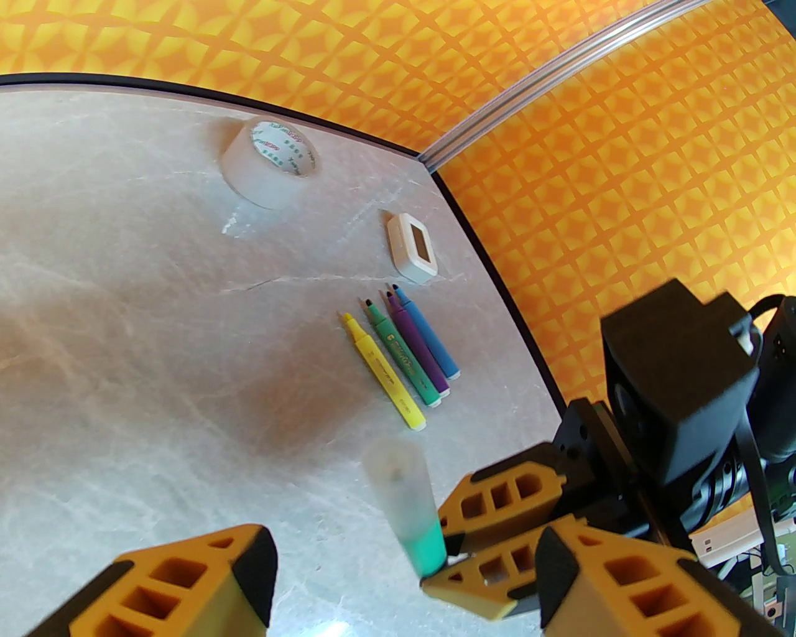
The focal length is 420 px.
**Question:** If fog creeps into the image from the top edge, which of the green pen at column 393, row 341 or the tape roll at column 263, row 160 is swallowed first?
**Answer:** the tape roll

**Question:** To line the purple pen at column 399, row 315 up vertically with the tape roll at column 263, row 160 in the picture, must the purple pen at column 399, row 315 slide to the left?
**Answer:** yes

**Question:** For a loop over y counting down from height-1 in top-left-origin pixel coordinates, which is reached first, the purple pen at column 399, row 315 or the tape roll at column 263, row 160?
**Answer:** the purple pen

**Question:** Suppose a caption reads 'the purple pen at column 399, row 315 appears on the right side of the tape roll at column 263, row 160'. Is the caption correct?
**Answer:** yes

